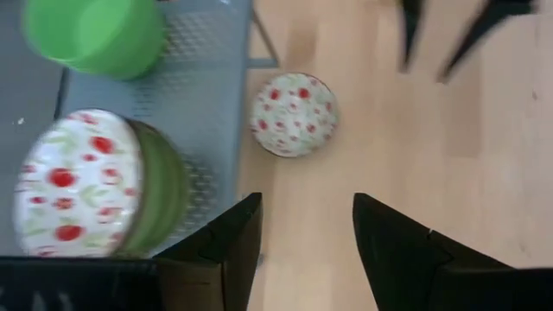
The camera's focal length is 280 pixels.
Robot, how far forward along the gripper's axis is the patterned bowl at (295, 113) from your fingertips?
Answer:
The patterned bowl at (295, 113) is 33.5 centimeters ahead.
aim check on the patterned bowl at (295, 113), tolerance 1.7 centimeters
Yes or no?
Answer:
No.
